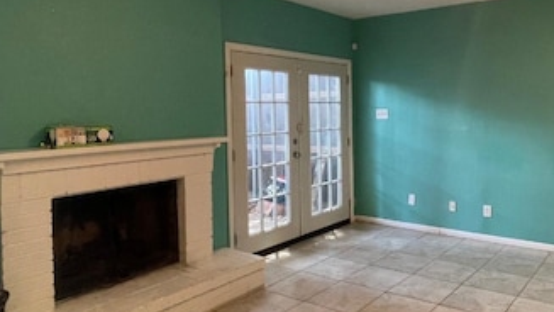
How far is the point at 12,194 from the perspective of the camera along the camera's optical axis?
281cm

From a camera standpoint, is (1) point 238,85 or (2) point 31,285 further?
(1) point 238,85

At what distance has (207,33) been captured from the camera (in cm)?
372

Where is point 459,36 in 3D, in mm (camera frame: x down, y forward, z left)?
(-1284, 4140, -1965)

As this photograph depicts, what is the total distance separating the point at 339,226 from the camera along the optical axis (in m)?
5.16

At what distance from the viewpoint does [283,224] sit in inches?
180

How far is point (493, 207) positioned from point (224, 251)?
2677 mm

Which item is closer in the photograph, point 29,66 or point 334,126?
point 29,66

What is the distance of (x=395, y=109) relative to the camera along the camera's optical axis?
4.80 m

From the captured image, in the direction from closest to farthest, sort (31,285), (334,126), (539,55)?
(31,285), (539,55), (334,126)

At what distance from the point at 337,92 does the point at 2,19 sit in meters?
3.18

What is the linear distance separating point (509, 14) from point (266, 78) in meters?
2.53

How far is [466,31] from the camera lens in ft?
13.4

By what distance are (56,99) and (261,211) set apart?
2.01 m

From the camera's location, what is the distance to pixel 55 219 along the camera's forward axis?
317 cm

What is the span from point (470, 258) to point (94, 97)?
335cm

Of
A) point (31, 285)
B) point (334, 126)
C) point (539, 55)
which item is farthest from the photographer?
point (334, 126)

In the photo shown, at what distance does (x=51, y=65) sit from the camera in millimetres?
3014

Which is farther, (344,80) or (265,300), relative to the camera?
(344,80)

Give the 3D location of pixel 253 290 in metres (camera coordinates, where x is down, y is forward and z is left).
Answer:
(1.05, 3.54, 0.13)

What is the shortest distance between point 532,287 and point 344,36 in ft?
11.2

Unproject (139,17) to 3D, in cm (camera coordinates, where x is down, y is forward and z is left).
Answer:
(-102, 335, 94)
